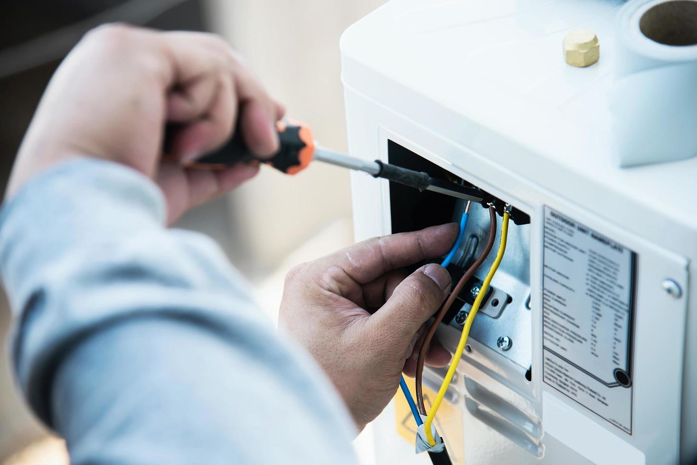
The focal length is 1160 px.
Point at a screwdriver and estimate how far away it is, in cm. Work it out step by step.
Location: (309, 152)
Endpoints: (193, 162), (482, 193)
Size in pixels = √((482 - 193)² + (193 - 162)²) = 291 px
Actual size ≈ 14.8 cm
Distance = focal length × actual size / size in pixels = 1160 × 14.8 / 291 = 59.0 cm
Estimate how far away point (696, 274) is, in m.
0.576
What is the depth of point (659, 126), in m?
0.581
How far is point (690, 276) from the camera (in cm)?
57.8
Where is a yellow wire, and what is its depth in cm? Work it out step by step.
Location: (467, 330)
Endpoints: (426, 436), (507, 215)
Size in pixels = √((507 - 426)² + (436 - 215)²) = 235 px
Actual size ≈ 14.5 cm
Distance = focal length × actual size / size in pixels = 1160 × 14.5 / 235 = 71.6 cm
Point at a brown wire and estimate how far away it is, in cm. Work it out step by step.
Location: (448, 305)
Endpoints: (419, 410), (495, 211)
Size in pixels = √((495 - 419)² + (410 - 211)²) = 213 px
Actual size ≈ 13.2 cm
Distance = focal length × actual size / size in pixels = 1160 × 13.2 / 213 = 71.9 cm
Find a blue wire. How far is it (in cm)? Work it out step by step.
Location: (443, 264)
Endpoints: (416, 424), (464, 214)
Size in pixels = √((464 - 416)² + (424 - 214)²) = 215 px
Actual size ≈ 13.9 cm
Distance = focal length × actual size / size in pixels = 1160 × 13.9 / 215 = 75.0 cm
